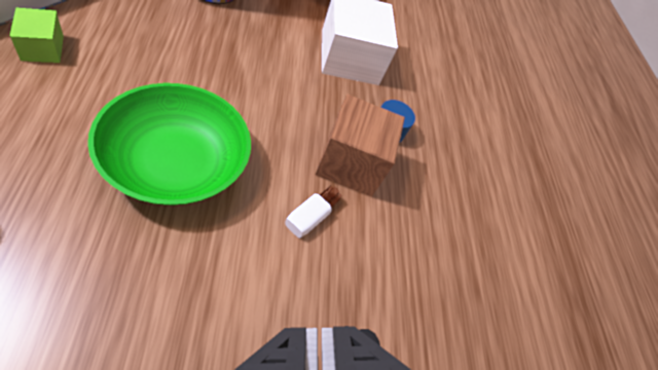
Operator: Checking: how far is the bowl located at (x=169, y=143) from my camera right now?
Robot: Around 296 millimeters
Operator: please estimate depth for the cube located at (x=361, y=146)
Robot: Around 284 millimeters
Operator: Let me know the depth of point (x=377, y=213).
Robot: Around 316 millimeters
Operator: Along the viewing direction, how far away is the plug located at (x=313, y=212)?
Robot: Around 288 millimeters
